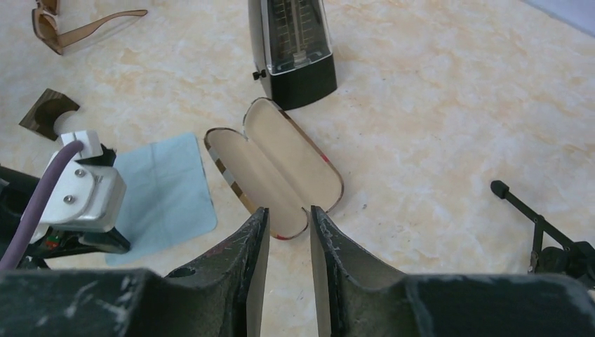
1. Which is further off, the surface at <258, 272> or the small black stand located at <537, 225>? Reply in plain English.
Depth comparison of the surface at <258, 272> and the small black stand located at <537, 225>: the farther is the small black stand located at <537, 225>.
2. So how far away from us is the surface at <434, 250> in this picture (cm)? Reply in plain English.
Relative to the camera, the surface at <434, 250> sits at a depth of 33.1 cm.
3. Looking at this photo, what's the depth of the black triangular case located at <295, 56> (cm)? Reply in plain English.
The z-distance from the camera to the black triangular case located at <295, 56> is 34.2 cm.
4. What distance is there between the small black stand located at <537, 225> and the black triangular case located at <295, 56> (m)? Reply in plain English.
A straight line from the small black stand located at <537, 225> to the black triangular case located at <295, 56> would be 0.303 m long.
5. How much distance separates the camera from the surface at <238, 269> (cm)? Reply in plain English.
The surface at <238, 269> sits 7.6 cm from the camera.
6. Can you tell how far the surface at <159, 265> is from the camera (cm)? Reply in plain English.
In this image, the depth of the surface at <159, 265> is roughly 34.2 cm.
